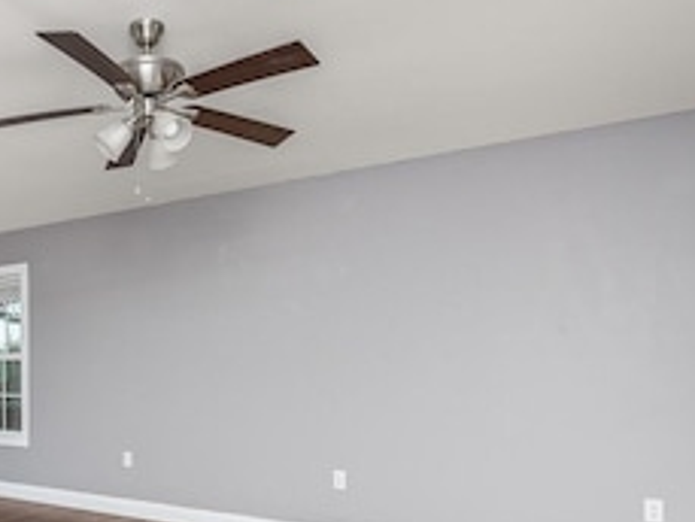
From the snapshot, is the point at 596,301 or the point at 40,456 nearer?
the point at 596,301

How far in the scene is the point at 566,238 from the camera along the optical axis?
14.6ft

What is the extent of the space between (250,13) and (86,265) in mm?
3480

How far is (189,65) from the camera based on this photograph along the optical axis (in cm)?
297

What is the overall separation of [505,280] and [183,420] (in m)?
2.35

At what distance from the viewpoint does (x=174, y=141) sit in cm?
262

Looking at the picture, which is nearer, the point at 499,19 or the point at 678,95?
the point at 499,19

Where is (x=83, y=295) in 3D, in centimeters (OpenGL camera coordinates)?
(-221, -28, -548)

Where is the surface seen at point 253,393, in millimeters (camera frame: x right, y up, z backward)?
(-699, -940, -4898)

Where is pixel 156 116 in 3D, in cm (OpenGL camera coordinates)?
(-72, 52, -254)

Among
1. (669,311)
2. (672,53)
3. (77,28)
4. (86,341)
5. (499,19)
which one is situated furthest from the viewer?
(86,341)

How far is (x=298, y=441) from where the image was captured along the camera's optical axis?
4.75 meters

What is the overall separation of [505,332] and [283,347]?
1355 mm

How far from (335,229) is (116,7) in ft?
8.54

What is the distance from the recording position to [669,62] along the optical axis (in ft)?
12.0

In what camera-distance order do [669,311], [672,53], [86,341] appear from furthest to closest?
[86,341]
[669,311]
[672,53]

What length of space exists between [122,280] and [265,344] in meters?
1.36

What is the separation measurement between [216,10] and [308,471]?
3131mm

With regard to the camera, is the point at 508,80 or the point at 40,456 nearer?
the point at 508,80

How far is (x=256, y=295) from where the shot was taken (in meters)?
4.98

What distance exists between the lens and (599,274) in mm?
4366

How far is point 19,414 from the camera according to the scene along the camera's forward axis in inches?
222

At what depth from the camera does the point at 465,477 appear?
4413 mm
